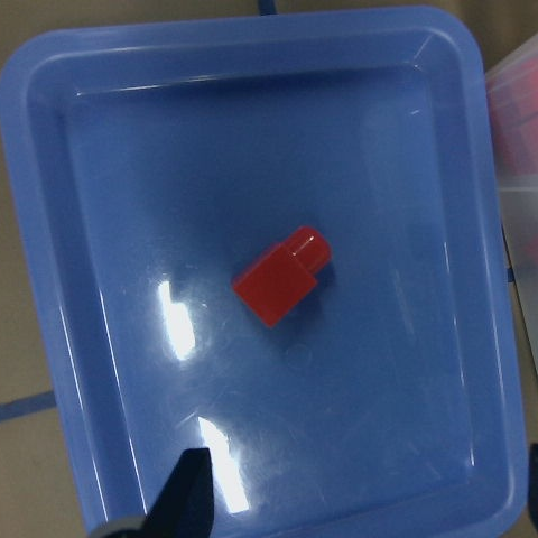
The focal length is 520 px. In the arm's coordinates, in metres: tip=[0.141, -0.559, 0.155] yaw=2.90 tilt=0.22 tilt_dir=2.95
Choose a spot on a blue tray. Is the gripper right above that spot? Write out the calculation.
Blue tray: pixel (65, 336)
Spot straight below the gripper: (291, 343)
Error right in the image ≈ -0.118 m
Error up in the image ≈ 0.017 m
Image right, in the arm's axes = (cos(yaw), sin(yaw)) = (cos(2.90), sin(2.90)) = (-0.971, 0.239)
Image up, in the arm's axes = (-sin(yaw), cos(yaw)) = (-0.239, -0.971)
Move = error right * image right + error up * image up = -0.118 * (-0.971, 0.239) + 0.017 * (-0.239, -0.971) = (0.111, -0.045) m
Goal = tip + move = (0.141, -0.559) + (0.111, -0.045) = (0.252, -0.604) m
Distance to move = sqrt(0.111^2 + (-0.045)^2) = 0.120 m
Lined up (within 0.02 m)? 0.120 >= 0.02, so no
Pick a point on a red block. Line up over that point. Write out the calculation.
Red block: pixel (284, 277)
Spot straight below the gripper: (291, 343)
Error right in the image ≈ -0.008 m
Error up in the image ≈ 0.043 m
Image right, in the arm's axes = (cos(yaw), sin(yaw)) = (cos(2.90), sin(2.90)) = (-0.971, 0.239)
Image up, in the arm's axes = (-sin(yaw), cos(yaw)) = (-0.239, -0.971)
Move = error right * image right + error up * image up = -0.008 * (-0.971, 0.239) + 0.043 * (-0.239, -0.971) = (-0.003, -0.044) m
Goal = tip + move = (0.141, -0.559) + (-0.003, -0.044) = (0.138, -0.603) m
Distance to move = sqrt((-0.003)^2 + (-0.044)^2) = 0.044 m
Lined up before the move (within 0.02 m)? 0.044 >= 0.02, so no
